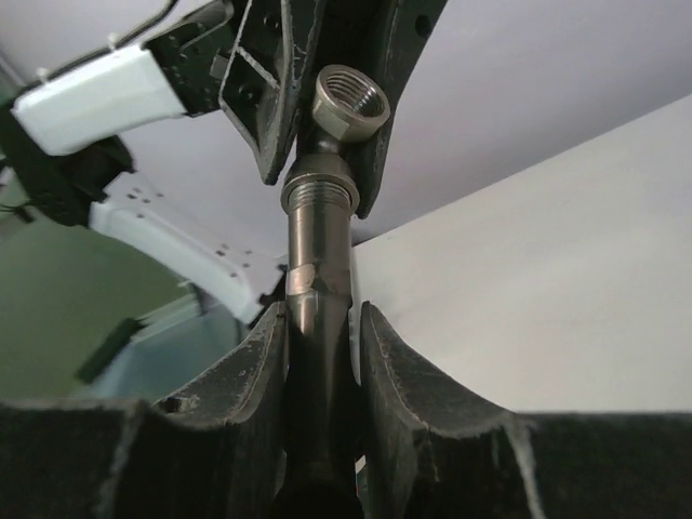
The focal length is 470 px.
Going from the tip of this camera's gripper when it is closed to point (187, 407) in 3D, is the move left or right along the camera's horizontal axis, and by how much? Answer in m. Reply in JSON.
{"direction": "left", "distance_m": 0.018}

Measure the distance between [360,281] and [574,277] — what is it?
11.37 inches

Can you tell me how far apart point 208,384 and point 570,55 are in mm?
749

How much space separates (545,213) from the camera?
2.020 ft

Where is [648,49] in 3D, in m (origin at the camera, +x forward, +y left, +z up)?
(0.669, -0.429, 0.299)

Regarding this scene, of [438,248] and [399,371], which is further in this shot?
[438,248]

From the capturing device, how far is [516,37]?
65.5 cm

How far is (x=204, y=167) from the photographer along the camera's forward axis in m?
0.75

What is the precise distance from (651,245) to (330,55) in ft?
1.50

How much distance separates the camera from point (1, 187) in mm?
598

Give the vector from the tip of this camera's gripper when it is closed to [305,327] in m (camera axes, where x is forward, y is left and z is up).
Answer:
(-0.022, 0.005, -0.001)

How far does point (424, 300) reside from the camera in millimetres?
601

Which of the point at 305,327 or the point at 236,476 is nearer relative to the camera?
the point at 236,476

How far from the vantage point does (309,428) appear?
0.359 feet

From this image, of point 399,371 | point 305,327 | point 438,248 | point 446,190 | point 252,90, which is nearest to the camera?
point 399,371

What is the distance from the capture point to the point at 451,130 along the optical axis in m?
0.73

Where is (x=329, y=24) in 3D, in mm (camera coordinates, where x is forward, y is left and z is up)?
(189, 7, 96)

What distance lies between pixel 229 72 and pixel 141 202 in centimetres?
31.7

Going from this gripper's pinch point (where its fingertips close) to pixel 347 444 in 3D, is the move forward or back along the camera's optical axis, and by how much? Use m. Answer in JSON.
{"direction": "back", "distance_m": 0.040}

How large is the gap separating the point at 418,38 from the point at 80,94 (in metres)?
0.30

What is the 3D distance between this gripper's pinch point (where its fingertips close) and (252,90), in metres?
0.10

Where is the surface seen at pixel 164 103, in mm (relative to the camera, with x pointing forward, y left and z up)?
(333, 132, 113)

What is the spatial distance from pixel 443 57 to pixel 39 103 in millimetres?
516

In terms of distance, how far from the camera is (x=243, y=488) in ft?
0.20

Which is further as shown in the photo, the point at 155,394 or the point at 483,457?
the point at 155,394

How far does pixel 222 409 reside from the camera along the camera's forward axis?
7.2cm

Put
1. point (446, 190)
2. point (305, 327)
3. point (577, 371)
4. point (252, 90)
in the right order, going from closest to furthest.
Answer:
point (305, 327) → point (252, 90) → point (577, 371) → point (446, 190)
